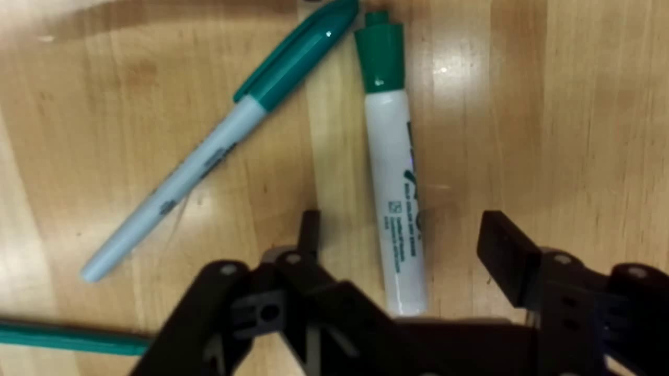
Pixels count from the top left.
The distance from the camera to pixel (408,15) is 15 cm.
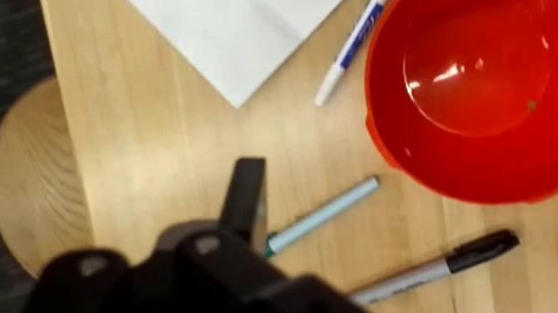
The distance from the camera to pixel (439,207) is 43 cm.
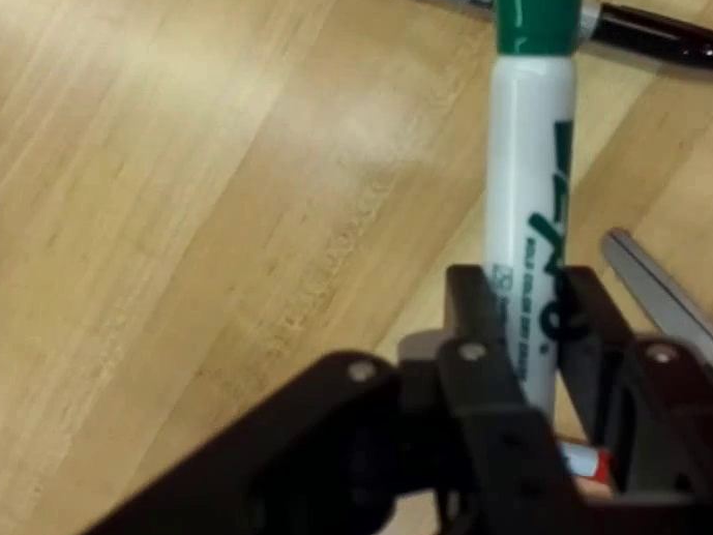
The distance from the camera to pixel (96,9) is 27 cm.
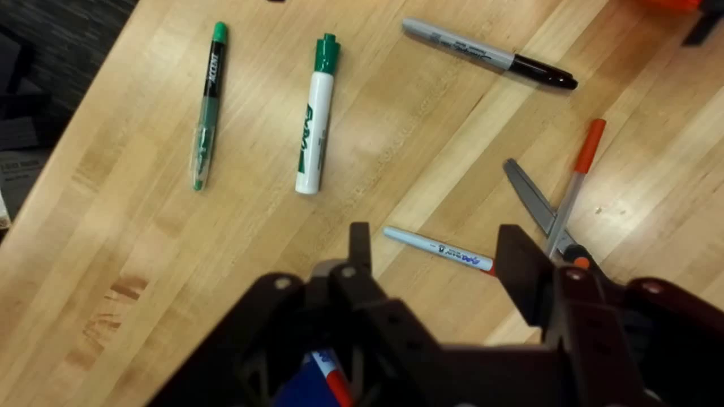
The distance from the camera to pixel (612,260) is 33 cm.
